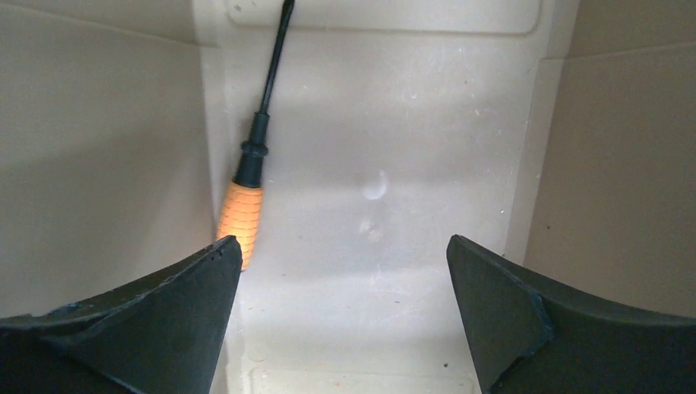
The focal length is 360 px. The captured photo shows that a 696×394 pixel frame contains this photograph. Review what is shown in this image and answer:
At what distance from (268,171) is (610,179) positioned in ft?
0.561

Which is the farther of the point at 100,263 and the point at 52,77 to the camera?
the point at 100,263

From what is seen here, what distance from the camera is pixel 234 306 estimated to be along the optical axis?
241 millimetres

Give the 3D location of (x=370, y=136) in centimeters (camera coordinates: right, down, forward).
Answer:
(1.3, -3.7, 20.5)

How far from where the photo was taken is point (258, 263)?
23.1cm

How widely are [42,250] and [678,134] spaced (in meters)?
0.202

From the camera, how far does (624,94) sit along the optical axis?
14.3cm

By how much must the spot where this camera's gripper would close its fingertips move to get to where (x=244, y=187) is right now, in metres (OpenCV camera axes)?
(-0.058, -0.025, 0.052)

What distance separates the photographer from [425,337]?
246 millimetres

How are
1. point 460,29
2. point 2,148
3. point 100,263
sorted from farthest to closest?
point 460,29
point 100,263
point 2,148

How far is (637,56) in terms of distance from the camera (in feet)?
0.450

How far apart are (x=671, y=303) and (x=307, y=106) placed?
0.178m

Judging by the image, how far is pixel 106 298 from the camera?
0.082 meters

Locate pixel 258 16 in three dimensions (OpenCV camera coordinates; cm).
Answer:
(-4.8, -9.8, 18.7)

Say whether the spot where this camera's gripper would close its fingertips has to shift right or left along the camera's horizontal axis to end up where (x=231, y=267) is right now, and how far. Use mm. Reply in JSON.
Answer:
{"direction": "left", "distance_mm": 44}

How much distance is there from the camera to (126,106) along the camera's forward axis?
131mm

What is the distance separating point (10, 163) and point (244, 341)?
0.196 meters

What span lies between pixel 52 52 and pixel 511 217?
8.76 inches

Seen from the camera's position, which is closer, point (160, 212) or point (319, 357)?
point (160, 212)

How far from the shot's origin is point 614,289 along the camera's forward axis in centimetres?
14.3

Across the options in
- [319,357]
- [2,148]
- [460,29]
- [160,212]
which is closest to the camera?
[2,148]

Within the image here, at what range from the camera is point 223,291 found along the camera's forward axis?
127 millimetres

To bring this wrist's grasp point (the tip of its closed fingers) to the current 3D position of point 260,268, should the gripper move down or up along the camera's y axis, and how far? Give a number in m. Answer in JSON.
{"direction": "down", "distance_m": 0.027}

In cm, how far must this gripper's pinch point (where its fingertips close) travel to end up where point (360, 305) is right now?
10.6

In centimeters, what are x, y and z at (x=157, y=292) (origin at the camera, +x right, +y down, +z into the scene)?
(-4.6, 2.2, 8.5)

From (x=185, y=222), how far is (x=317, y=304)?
0.106 meters

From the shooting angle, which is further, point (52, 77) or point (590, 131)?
point (590, 131)
